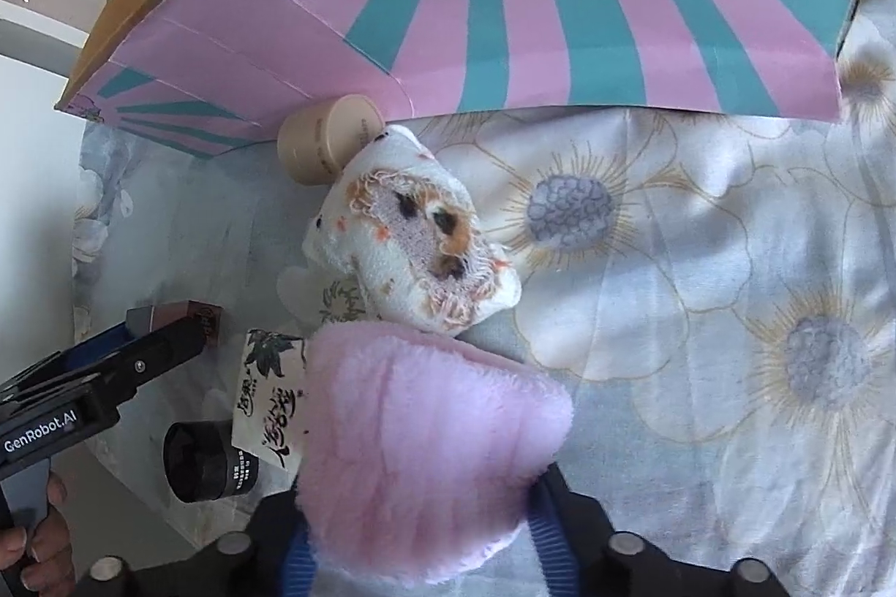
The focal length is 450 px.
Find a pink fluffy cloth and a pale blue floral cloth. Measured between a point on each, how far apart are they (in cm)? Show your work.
Pink fluffy cloth: at (431, 435), depth ≈ 10.5 cm
Pale blue floral cloth: at (716, 257), depth ≈ 9.9 cm
Difference in the image plane ≈ 8.6 cm
Depth difference = 10.5 − 9.9 = 0.6 cm
Distance = √(difference in the image plane² + depth difference²) = √(8.6² + 0.6²) = 8.6 cm
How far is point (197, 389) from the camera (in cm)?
19.8
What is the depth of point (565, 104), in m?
0.124
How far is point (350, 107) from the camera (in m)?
0.135
